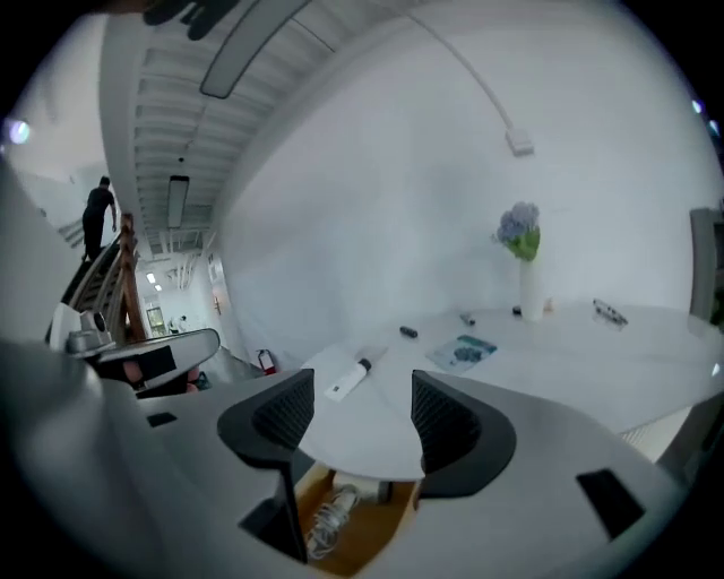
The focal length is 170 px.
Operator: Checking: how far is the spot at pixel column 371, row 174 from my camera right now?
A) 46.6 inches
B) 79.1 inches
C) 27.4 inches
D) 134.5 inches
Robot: C
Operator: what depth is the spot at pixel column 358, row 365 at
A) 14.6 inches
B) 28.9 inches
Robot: A
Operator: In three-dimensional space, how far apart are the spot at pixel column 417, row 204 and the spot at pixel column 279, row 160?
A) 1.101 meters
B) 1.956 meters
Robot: A
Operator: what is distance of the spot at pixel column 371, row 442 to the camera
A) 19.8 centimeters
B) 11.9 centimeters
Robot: A
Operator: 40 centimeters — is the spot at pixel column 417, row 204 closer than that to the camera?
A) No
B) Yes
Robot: A
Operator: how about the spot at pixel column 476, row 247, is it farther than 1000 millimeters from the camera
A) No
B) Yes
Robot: A
